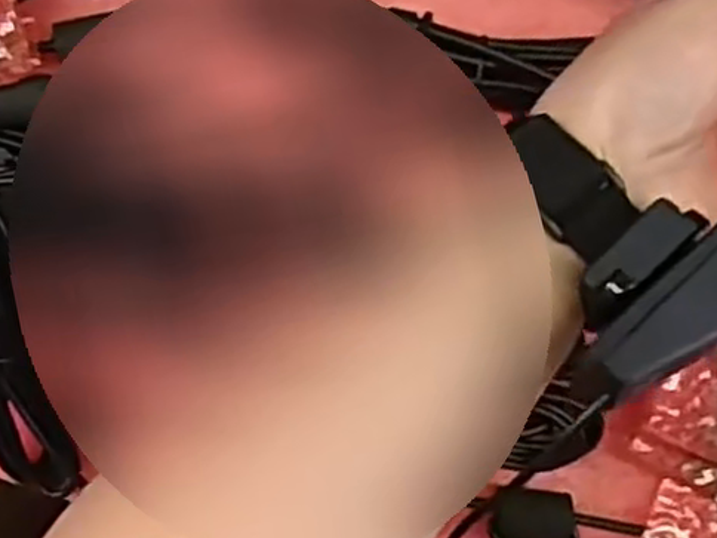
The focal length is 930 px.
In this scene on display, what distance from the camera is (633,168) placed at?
302mm

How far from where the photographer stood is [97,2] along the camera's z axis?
398 millimetres

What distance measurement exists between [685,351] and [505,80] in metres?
0.148

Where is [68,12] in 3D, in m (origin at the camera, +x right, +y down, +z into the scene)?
(-0.126, -0.111, 0.392)

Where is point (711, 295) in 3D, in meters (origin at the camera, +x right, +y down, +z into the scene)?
(0.103, 0.008, 0.290)

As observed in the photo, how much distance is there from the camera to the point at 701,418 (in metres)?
0.380

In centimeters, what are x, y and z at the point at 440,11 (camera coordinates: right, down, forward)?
(3.4, -11.1, 40.8)

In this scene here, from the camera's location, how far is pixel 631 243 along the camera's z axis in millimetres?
289

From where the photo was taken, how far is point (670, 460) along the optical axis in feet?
1.289

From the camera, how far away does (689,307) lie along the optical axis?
11.31 inches

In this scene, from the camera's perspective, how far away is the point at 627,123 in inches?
11.92

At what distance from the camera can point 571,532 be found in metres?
0.388

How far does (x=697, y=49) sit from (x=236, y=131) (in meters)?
0.184

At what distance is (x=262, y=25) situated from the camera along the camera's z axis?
0.387m
